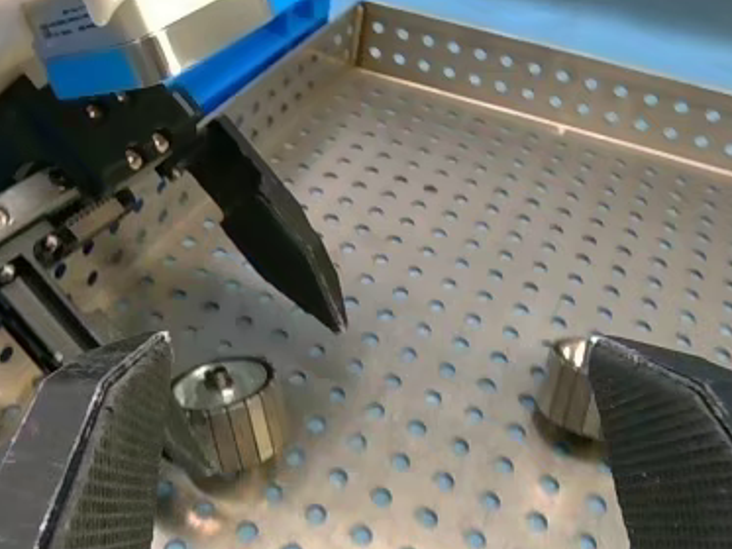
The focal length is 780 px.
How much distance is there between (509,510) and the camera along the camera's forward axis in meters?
0.24

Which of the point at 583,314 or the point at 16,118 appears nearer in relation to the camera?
the point at 16,118

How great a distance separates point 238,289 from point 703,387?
23.3 centimetres

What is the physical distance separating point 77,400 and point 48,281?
134mm

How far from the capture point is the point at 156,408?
94mm

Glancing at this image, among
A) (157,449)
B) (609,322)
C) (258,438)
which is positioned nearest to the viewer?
(157,449)

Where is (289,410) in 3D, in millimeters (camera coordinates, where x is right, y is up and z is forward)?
(-26, -46, 259)

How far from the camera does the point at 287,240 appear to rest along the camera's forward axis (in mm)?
252

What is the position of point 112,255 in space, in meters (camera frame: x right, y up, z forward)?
(-0.095, 0.007, 0.286)

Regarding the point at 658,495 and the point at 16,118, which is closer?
the point at 658,495

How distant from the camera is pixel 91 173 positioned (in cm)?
20.1

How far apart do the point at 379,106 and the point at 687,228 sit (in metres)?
0.17

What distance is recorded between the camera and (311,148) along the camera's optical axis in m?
0.39

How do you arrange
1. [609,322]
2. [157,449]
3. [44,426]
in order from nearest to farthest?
[44,426] → [157,449] → [609,322]

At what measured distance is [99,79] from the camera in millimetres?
160

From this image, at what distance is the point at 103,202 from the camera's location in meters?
0.22

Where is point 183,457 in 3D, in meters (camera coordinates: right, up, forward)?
(-0.053, -0.054, 0.221)

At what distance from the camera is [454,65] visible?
0.44 meters

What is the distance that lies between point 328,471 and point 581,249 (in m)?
0.17

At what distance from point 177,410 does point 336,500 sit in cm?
5.6

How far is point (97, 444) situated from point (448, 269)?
0.26 m

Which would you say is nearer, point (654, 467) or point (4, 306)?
point (654, 467)

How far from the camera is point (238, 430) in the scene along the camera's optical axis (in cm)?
23.0
